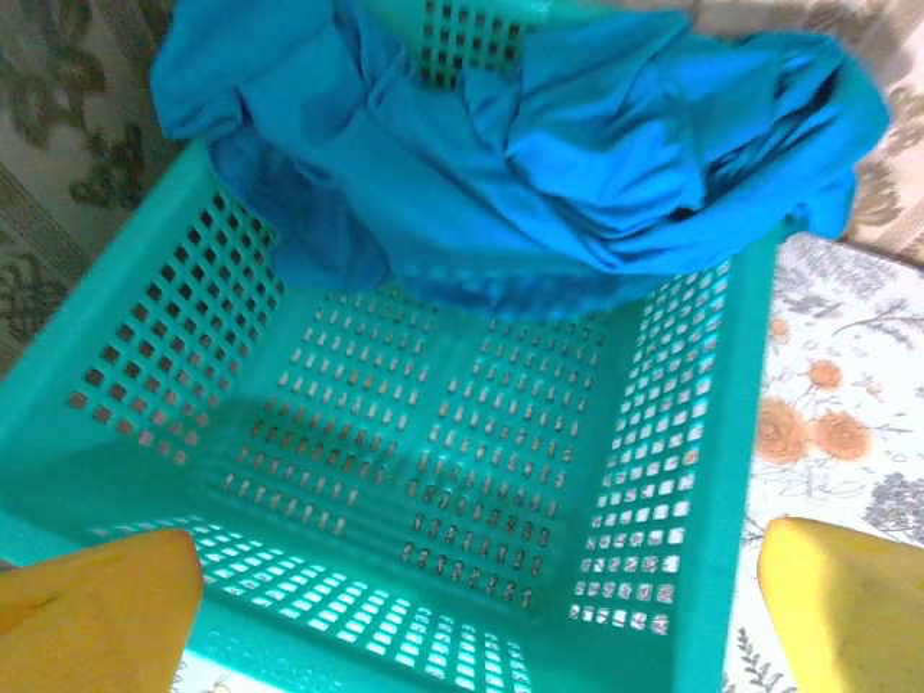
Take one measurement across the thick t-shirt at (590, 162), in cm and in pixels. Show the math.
Actual size: about 28.2 cm
Edges: (208, 149), (855, 172)
Apparent size = sqrt((855 - 208)^2 + (172 - 149)^2) = 647 px
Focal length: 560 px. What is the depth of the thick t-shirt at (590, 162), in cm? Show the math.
Distance from the camera = focal length * actual size / apparent size = 560 * 28.2 / 647 = 24.4 cm
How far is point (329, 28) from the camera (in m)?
0.26
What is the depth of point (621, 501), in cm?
25.7
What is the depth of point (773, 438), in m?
0.32
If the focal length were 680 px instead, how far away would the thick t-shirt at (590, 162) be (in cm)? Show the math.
Distance from the camera = focal length * actual size / apparent size = 680 * 28.2 / 647 = 29.6 cm
